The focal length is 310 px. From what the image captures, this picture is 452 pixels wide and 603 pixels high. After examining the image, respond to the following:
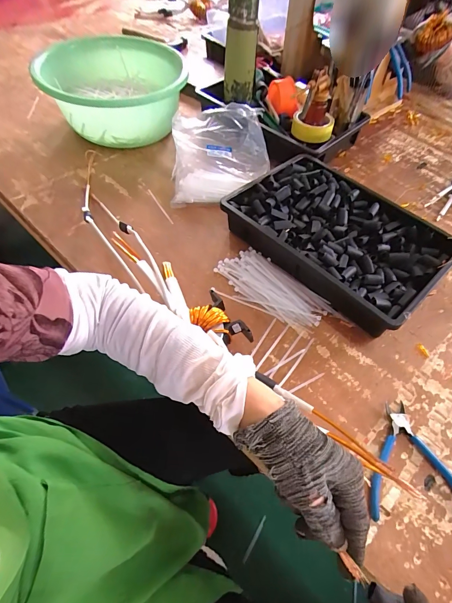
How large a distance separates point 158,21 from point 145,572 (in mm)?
1554

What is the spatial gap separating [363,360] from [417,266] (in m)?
0.208

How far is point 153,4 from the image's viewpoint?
1.263 metres

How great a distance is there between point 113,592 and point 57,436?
217 millimetres

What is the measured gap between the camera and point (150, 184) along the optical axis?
69.8 centimetres

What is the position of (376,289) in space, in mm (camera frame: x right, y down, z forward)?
(247, -17, 501)

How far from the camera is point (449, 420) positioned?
15.62 inches

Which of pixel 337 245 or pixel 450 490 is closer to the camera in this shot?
pixel 450 490

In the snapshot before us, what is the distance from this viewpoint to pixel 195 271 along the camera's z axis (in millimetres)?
563

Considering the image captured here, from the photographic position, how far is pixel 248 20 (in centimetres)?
68.1

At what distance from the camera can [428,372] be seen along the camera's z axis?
1.448 feet

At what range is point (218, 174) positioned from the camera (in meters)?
0.678

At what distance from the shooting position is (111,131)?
72.8 centimetres

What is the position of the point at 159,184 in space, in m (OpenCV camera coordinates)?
(-0.133, -0.236, 0.698)

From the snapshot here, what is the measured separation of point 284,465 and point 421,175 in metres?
0.808

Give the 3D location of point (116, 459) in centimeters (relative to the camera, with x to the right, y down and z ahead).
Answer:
(-16.1, 23.7, 46.0)

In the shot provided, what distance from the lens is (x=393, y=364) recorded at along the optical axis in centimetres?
45.0

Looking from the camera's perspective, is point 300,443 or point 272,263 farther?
point 272,263

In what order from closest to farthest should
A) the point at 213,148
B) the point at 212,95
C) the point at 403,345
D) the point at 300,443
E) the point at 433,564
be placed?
the point at 300,443 < the point at 433,564 < the point at 403,345 < the point at 213,148 < the point at 212,95

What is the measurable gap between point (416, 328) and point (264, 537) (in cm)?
78.4

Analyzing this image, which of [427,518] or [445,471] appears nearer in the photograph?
[427,518]

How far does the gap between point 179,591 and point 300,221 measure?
0.614 meters

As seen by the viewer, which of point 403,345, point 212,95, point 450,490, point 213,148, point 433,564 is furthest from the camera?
point 212,95
